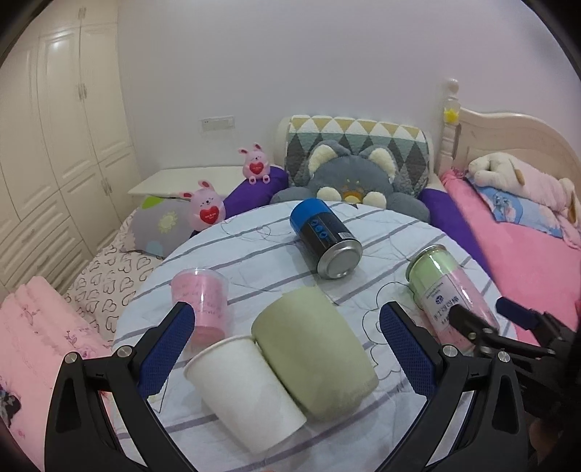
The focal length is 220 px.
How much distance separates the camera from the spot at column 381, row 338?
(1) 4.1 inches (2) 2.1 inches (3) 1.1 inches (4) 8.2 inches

(4)

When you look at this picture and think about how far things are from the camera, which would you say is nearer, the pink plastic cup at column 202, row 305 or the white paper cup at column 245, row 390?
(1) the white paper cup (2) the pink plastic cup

(1)

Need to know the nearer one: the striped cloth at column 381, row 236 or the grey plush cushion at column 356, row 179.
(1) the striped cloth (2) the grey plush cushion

(1)

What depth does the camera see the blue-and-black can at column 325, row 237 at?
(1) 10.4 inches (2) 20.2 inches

(1)

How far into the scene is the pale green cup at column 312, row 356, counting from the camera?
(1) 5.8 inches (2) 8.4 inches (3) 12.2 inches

(1)

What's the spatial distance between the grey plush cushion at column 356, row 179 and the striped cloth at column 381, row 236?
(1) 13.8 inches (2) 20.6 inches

(2)

